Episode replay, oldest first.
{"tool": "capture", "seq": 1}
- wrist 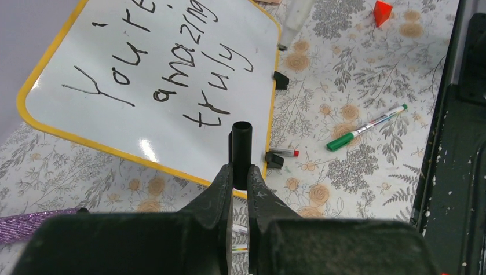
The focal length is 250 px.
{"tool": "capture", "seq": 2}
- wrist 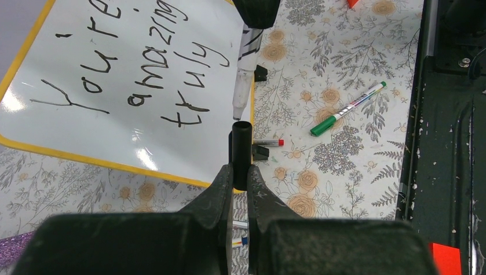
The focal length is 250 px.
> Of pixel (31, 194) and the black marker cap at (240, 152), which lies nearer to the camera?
the black marker cap at (240, 152)
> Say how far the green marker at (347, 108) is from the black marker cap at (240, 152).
29.5cm
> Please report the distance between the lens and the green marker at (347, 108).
37.9cm
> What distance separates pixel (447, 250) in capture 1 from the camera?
29.3cm
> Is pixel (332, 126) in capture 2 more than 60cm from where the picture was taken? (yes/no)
no
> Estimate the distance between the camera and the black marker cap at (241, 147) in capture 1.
13.5cm
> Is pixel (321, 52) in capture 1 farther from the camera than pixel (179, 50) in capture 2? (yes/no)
yes
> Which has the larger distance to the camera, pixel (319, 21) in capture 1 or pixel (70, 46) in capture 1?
pixel (319, 21) in capture 1
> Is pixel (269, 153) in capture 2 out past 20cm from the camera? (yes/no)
yes
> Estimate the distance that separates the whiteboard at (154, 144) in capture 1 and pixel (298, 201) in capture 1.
20.8cm
